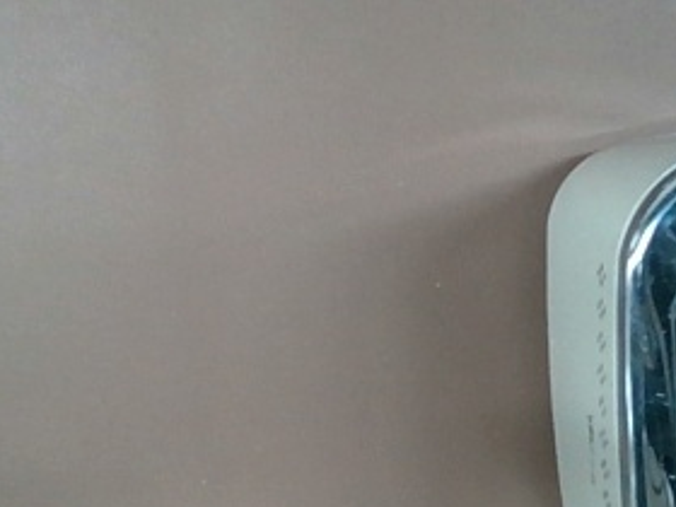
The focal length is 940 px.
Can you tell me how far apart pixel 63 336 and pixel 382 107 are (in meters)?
0.219

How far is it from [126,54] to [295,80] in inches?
3.62

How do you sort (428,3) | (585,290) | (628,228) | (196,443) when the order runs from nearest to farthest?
1. (628,228)
2. (585,290)
3. (428,3)
4. (196,443)

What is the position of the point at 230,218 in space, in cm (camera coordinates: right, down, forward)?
(-5.9, -1.9, 51.5)

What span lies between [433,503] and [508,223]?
165mm

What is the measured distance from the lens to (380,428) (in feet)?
1.721

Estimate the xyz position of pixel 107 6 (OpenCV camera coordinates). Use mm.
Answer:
(-123, -131, 505)

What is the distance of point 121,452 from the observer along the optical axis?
533 mm

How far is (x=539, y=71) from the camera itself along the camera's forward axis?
0.499 metres

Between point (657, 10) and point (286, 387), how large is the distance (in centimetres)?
28.2

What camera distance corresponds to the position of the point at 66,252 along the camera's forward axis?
52.1 cm

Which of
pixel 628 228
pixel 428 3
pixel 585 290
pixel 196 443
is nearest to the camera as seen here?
pixel 628 228

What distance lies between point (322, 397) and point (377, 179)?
0.125 metres

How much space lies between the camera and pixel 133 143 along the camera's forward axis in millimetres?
512

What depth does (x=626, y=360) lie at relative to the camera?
1.103 feet

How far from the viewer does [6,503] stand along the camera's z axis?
0.539 meters

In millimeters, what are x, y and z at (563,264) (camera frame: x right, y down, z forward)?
(107, 6, 447)

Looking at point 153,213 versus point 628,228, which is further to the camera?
point 153,213

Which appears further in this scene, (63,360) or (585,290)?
(63,360)

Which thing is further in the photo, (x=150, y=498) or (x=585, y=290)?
(x=150, y=498)

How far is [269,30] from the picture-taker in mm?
503

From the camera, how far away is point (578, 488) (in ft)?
1.477

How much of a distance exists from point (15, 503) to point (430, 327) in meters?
0.264
